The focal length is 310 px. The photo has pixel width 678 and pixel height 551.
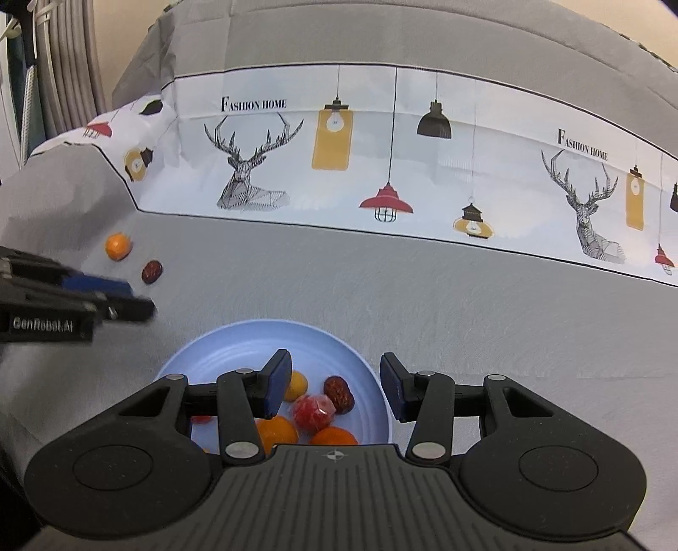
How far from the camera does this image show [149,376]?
10.32 inches

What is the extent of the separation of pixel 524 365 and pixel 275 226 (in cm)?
36.7

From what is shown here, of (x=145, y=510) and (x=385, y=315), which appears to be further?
(x=385, y=315)

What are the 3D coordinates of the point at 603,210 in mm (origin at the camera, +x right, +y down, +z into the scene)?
(503, -135, 426)

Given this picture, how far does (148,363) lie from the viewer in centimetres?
27.2

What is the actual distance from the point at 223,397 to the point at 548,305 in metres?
0.391

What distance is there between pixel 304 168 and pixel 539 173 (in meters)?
0.408

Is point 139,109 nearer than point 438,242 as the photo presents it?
No

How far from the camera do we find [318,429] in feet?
0.714

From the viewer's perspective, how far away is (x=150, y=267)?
356mm

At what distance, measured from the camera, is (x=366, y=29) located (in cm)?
41.4

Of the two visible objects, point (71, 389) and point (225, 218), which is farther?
point (225, 218)

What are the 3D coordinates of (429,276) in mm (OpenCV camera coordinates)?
(114, -7, 372)

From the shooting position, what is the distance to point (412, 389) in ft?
0.315

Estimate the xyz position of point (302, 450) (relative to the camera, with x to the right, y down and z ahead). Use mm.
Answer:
(-7, 34, 58)

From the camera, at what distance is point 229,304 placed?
33.8cm

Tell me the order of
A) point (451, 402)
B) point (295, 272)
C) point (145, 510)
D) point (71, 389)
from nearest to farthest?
point (145, 510) → point (451, 402) → point (71, 389) → point (295, 272)

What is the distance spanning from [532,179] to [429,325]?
348 mm

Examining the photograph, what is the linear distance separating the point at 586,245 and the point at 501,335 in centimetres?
30.4

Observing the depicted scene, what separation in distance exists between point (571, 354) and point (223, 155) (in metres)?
0.624

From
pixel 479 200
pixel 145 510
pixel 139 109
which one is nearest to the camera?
pixel 145 510

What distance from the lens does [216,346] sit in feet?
0.913

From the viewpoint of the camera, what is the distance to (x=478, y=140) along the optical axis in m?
0.450
